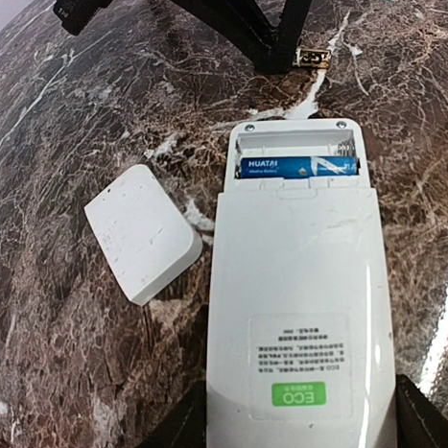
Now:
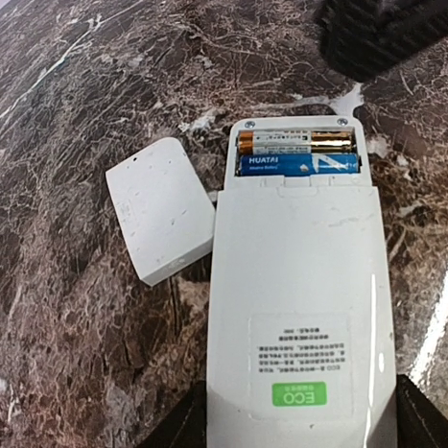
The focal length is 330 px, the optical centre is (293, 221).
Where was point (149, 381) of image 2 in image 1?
[129, 395]
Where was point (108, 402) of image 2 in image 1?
[96, 417]
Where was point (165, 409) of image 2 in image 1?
[145, 420]
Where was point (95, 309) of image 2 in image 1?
[79, 332]
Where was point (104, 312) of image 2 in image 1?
[86, 334]
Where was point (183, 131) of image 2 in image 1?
[148, 158]
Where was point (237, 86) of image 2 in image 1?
[196, 108]
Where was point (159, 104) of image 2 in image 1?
[127, 133]
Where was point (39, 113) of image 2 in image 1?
[22, 151]
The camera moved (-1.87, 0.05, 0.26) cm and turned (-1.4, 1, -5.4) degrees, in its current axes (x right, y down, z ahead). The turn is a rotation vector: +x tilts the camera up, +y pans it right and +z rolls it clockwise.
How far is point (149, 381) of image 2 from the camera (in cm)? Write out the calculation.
Same point in image 1: (129, 395)
Lens distortion: too large to triangulate
Estimated depth ≈ 10.0 cm
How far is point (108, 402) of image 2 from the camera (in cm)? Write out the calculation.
Same point in image 1: (96, 417)
Lens distortion: too large to triangulate
Estimated depth ≈ 9.7 cm
